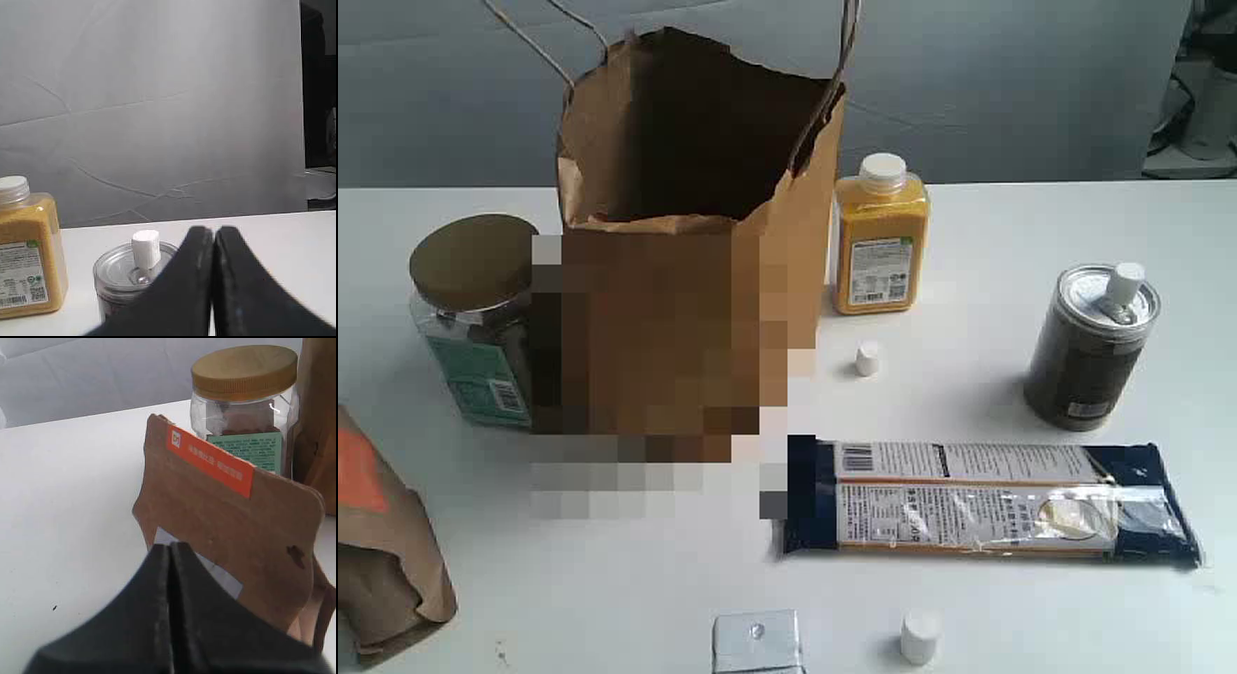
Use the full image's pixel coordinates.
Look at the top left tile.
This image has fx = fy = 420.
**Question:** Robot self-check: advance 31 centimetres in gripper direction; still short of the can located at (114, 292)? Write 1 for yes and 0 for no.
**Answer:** 0

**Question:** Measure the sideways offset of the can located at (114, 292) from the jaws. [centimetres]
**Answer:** left by 7.1

